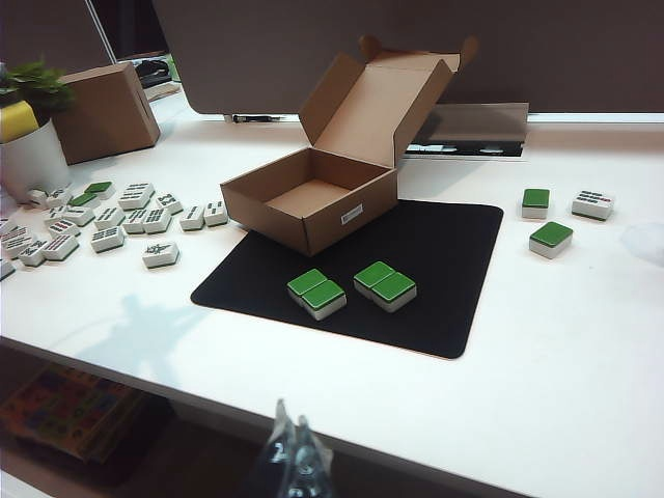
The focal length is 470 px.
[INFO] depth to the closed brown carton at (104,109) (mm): 1048
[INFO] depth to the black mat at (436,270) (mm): 597
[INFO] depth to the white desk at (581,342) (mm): 477
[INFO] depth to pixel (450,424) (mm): 429
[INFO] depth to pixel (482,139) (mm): 868
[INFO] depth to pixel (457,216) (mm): 683
